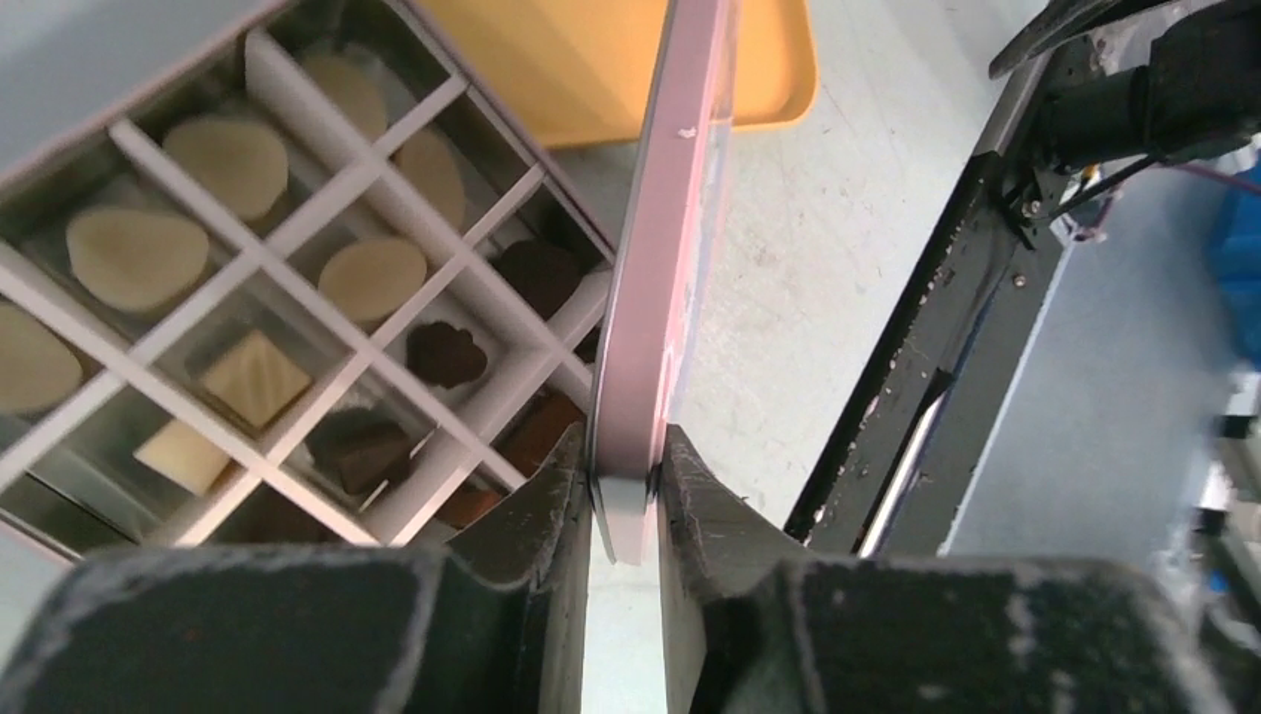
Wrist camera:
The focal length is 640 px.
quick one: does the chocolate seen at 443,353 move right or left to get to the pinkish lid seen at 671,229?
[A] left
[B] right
[B]
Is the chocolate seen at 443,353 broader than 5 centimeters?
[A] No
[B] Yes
[A]
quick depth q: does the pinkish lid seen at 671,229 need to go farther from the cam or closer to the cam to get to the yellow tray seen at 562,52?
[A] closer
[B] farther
[B]
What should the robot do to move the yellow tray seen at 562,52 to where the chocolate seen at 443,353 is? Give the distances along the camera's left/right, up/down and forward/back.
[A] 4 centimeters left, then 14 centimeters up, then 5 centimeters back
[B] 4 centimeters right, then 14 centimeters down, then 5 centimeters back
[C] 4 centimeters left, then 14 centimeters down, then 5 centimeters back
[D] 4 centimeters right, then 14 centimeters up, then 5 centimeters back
[C]
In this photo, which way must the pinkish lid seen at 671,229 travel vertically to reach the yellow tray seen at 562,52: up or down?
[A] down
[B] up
[B]
